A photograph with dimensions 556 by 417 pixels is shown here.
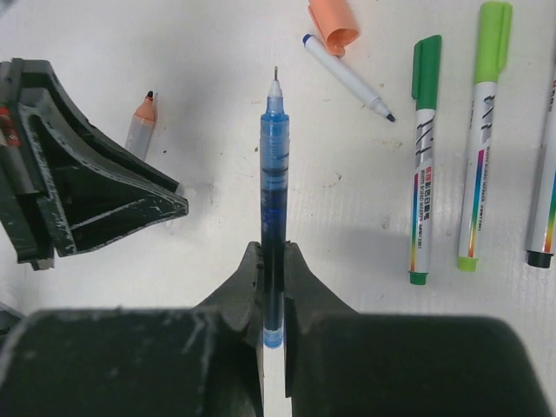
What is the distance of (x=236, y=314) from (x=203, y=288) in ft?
0.746

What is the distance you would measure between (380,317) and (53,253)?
0.216 m

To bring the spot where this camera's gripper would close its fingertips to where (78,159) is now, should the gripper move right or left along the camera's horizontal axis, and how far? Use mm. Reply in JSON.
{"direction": "left", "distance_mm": 104}

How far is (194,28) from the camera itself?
0.298m

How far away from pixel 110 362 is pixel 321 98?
22.6cm

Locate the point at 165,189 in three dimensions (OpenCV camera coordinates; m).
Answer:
(-0.080, -0.015, 0.236)

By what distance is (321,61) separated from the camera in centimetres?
22.7

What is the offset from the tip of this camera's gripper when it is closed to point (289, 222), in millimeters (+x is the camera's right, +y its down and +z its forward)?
(9, -9, 96)

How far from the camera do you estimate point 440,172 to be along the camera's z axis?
7.56 inches

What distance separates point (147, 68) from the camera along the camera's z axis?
13.09 inches

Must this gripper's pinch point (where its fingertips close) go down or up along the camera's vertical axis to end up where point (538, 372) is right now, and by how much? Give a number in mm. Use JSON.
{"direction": "down", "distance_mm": 63}

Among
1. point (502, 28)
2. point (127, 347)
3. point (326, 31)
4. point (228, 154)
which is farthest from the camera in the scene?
point (228, 154)

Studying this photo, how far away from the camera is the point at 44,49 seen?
1.468 ft

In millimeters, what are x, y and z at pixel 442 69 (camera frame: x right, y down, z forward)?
(94, -81, 192)

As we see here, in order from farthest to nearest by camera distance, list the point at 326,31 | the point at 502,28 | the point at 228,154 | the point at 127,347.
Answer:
1. the point at 228,154
2. the point at 326,31
3. the point at 502,28
4. the point at 127,347

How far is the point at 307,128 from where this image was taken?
0.780 feet

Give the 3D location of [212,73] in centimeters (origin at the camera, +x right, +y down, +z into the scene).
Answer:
(-5.7, -11.7, 28.6)

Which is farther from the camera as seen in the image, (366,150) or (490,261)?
(366,150)

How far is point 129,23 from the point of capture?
13.71 inches

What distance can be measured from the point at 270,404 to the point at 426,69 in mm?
251

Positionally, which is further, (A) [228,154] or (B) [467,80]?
(A) [228,154]

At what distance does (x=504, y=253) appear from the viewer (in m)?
0.176

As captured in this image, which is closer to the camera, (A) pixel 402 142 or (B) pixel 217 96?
(A) pixel 402 142

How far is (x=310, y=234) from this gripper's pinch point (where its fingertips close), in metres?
0.090

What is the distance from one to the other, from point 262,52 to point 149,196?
0.138 m

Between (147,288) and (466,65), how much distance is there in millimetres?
316

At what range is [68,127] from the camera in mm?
175
